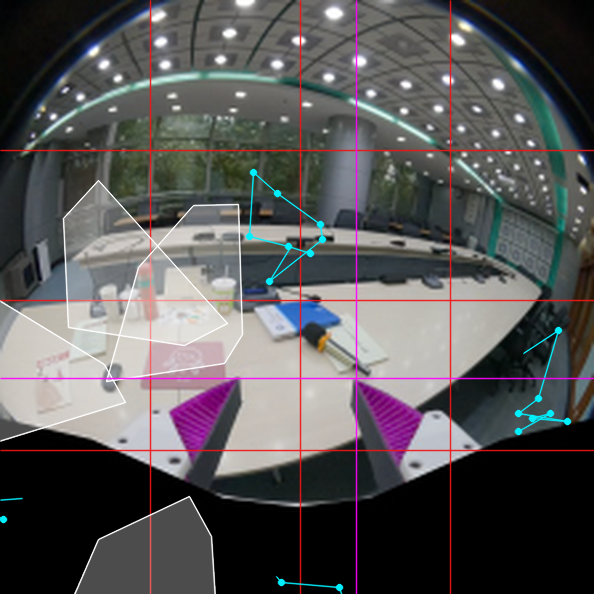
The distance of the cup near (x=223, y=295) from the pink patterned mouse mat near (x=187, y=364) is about 31.6 cm.
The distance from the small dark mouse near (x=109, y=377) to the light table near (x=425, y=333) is 123.6 cm.
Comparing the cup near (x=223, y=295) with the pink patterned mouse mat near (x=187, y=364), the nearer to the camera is the pink patterned mouse mat.
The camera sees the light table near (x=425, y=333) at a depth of 95.1 cm.
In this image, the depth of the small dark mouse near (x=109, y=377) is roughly 46.5 cm.
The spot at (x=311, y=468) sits 103.5 cm from the camera.
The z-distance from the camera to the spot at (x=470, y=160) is 390.8 cm.
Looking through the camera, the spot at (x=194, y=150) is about 411.0 cm away.
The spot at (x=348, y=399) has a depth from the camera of 59.3 cm.
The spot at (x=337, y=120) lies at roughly 355.6 cm from the camera.
